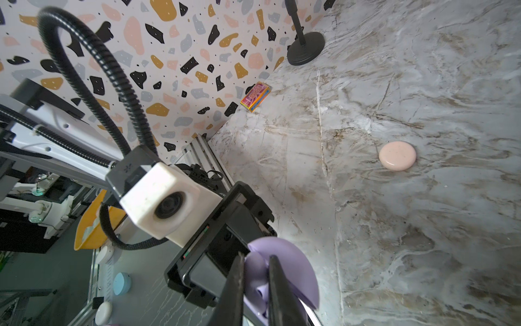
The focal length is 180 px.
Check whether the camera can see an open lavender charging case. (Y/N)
Y
